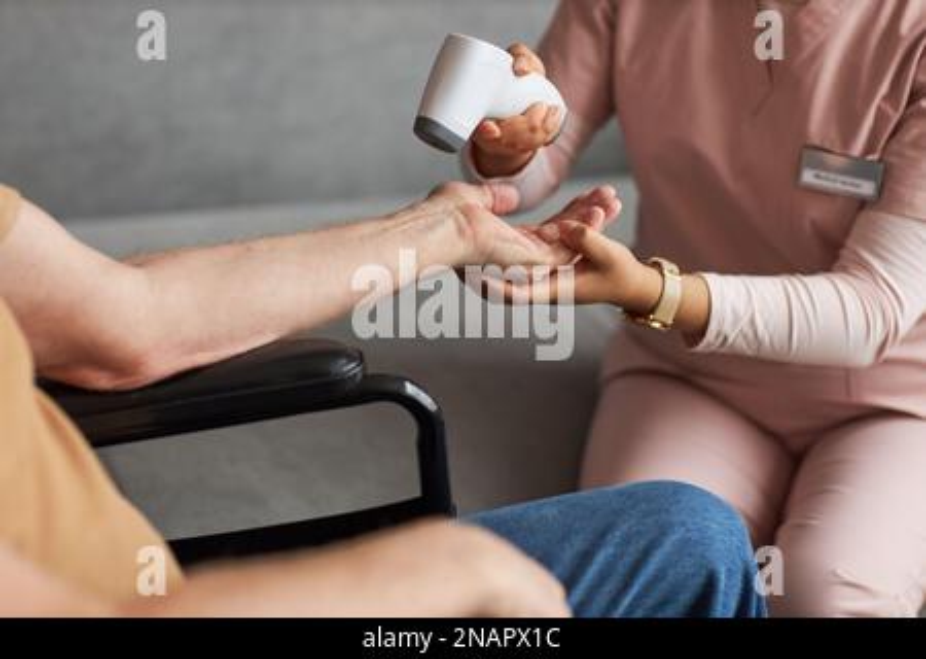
Input: Which sits further from the lens, the blue jeans located at x=638, y=550 or the name badge located at x=840, y=174?
Output: name badge
Input: Can you tell whether the wheelchair armrest pad located at x=219, y=394 is broader than 0.097 feet? (yes/no)
Output: Yes
Input: Along whichever side is longest, how long is the name badge located at x=840, y=174 in feet? Just the number.
Output: 0.2
